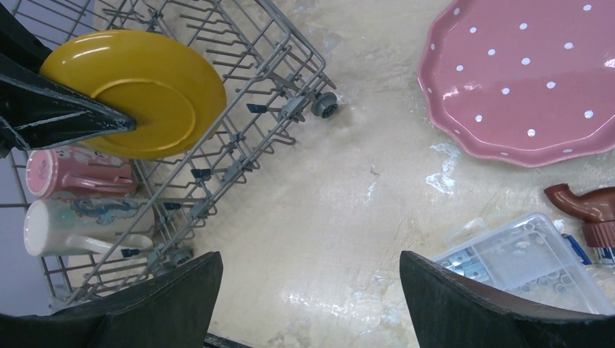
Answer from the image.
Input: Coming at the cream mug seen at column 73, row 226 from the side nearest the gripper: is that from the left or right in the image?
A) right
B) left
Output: A)
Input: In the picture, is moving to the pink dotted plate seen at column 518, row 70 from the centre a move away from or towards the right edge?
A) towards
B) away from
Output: A)
